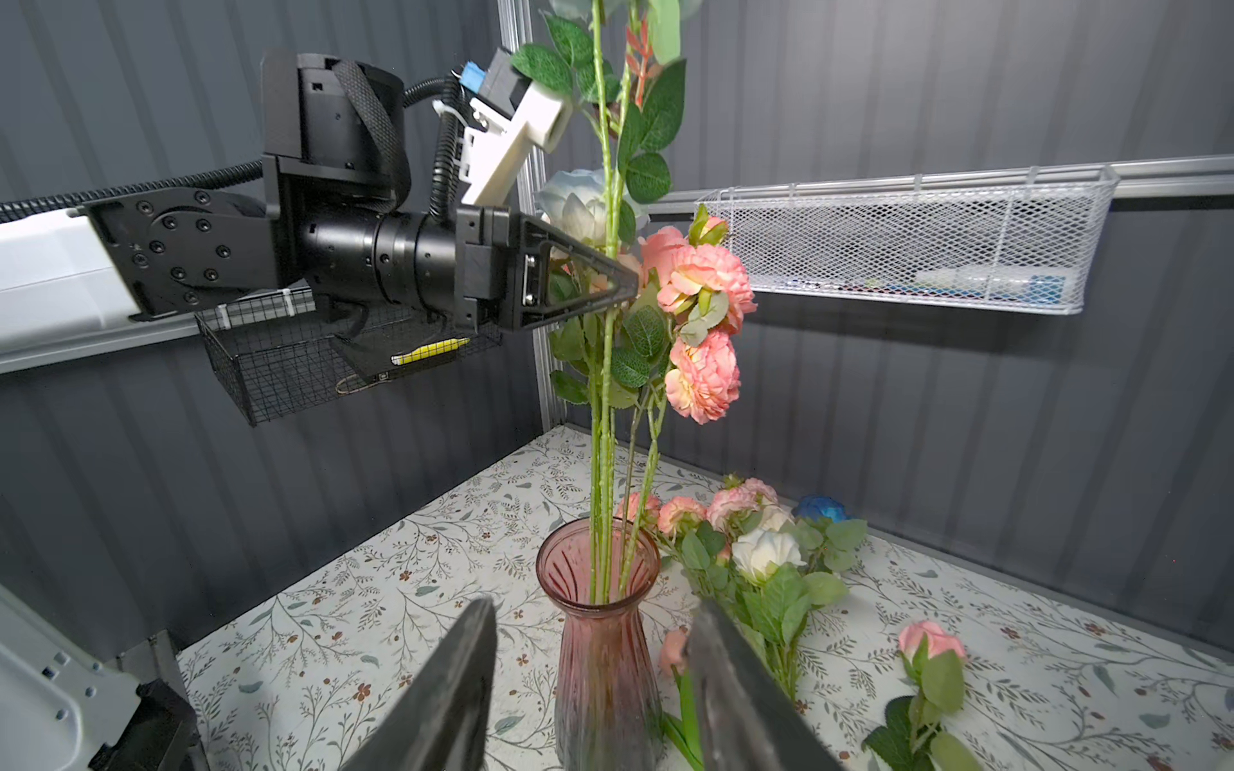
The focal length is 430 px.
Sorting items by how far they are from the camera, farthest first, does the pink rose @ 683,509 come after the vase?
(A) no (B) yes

A

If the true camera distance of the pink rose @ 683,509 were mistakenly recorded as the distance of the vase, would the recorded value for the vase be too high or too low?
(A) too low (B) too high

B

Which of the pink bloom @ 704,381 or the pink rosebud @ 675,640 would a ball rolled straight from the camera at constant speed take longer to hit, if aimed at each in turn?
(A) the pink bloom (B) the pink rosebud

B

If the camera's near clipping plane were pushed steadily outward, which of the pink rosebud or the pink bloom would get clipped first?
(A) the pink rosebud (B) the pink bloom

B

